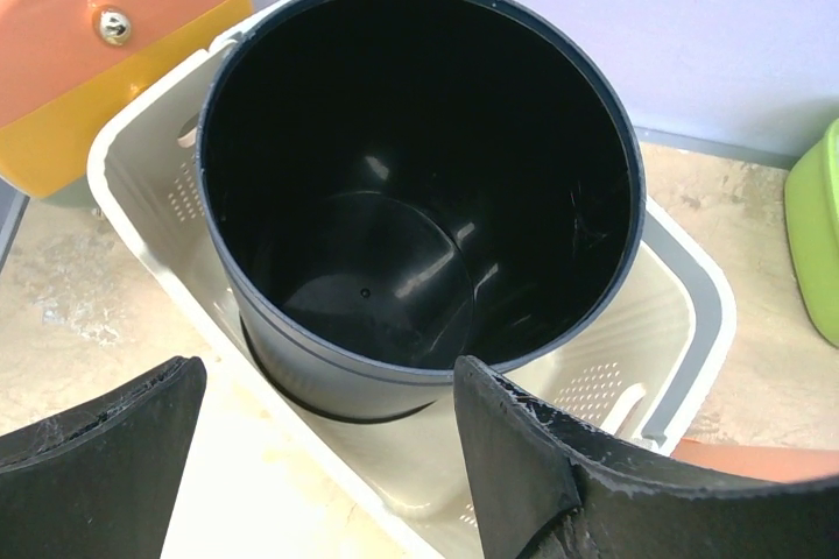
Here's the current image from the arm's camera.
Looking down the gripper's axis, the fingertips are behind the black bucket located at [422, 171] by 29.1 centimetres.
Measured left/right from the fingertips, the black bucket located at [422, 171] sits 7.0 centimetres right.
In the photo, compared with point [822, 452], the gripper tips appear higher.
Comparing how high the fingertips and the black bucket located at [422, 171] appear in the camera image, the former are lower.
